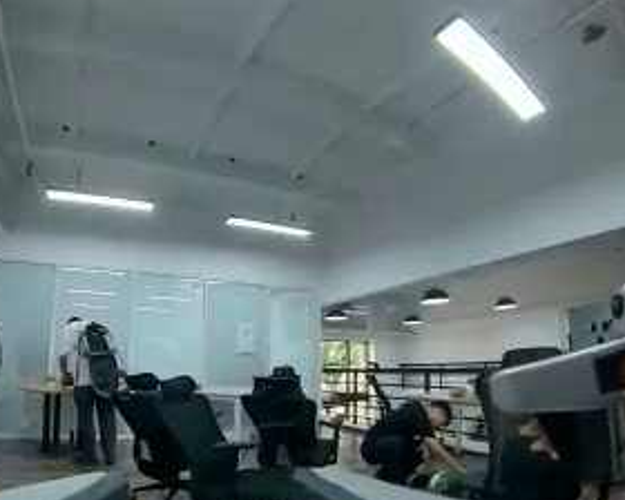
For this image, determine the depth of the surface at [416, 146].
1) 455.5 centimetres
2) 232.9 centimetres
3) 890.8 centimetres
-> 1)
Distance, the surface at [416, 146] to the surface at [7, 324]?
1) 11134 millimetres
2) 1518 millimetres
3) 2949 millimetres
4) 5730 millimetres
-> 4)
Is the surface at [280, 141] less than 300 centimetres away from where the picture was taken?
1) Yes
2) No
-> 2)
